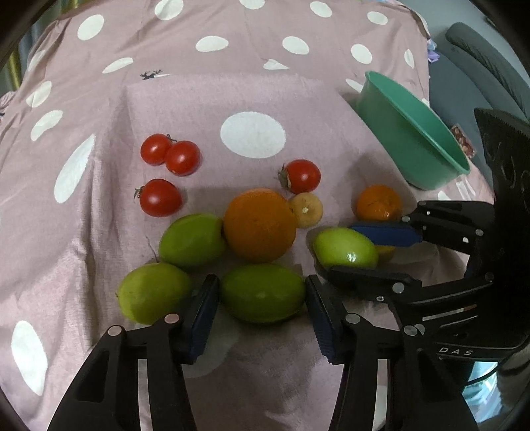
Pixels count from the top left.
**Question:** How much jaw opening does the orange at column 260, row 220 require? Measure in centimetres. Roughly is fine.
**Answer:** 4 cm

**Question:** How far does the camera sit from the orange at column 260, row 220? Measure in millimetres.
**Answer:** 111 mm

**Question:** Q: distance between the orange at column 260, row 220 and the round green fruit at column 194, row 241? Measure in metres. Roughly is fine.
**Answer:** 0.04 m

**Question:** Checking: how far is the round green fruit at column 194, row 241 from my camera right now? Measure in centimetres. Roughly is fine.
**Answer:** 11 cm

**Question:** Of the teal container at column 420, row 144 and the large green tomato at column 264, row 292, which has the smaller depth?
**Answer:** The large green tomato

